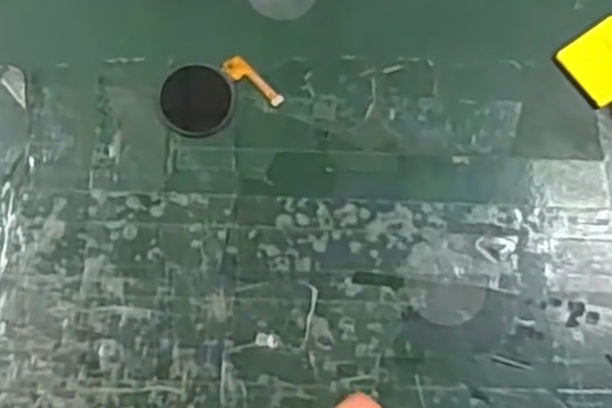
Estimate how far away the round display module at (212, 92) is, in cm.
43.9
